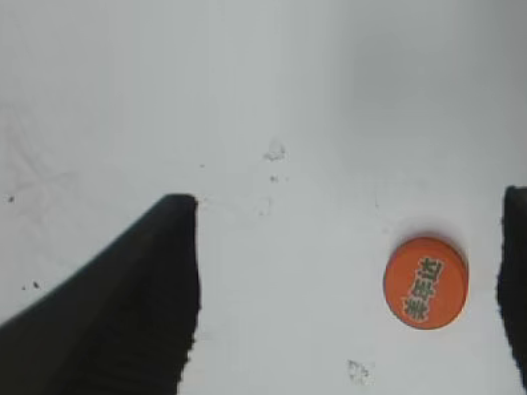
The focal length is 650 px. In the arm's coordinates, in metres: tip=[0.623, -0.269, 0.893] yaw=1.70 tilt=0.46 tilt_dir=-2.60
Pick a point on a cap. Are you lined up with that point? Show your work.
Cap: pixel (426, 281)
Spot straight below the gripper: (406, 176)
Gap right in the picture ≈ 0.007 m
Gap up in the picture ≈ -0.034 m
Picture right, in the arm's axes = (cos(yaw), sin(yaw)) = (cos(1.70), sin(1.70)) = (-0.129, 0.992)
Picture up, in the arm's axes = (-sin(yaw), cos(yaw)) = (-0.992, -0.129)
Move = gap right × picture right + gap up × picture up = 0.007 × (-0.129, 0.992) + (-0.034) × (-0.992, -0.129) = (0.033, 0.011) m
Target = tip + move = (0.623, -0.269) + (0.033, 0.011) = (0.656, -0.258) m
Distance to move = √(0.033² + 0.011²) = 0.035 m
Lined up (within 0.02 m)? 0.035 ≥ 0.02, so no
